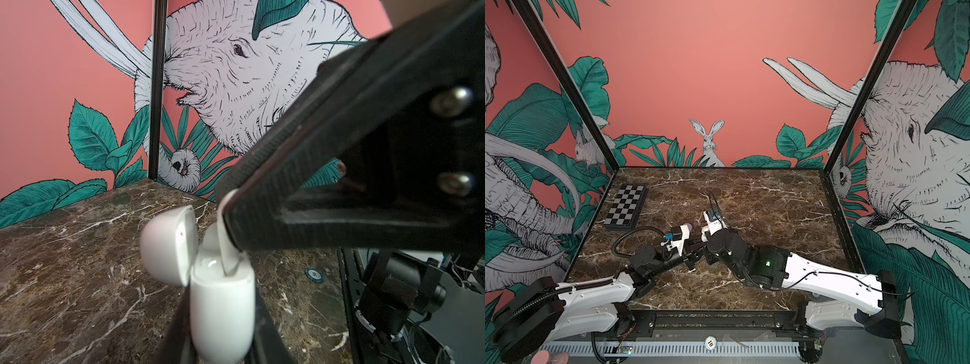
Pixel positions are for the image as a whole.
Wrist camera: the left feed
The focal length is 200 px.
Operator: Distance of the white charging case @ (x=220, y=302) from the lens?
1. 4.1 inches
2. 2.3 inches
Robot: 2
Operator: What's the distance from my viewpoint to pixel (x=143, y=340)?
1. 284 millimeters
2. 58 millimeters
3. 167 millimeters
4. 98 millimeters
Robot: 1
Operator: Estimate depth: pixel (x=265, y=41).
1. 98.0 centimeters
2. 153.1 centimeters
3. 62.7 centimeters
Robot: 3
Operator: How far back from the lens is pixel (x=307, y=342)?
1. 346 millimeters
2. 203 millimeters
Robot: 1
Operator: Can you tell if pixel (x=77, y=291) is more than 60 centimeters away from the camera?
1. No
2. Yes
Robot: 1
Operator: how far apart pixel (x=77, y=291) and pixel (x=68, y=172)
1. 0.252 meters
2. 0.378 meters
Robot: 2
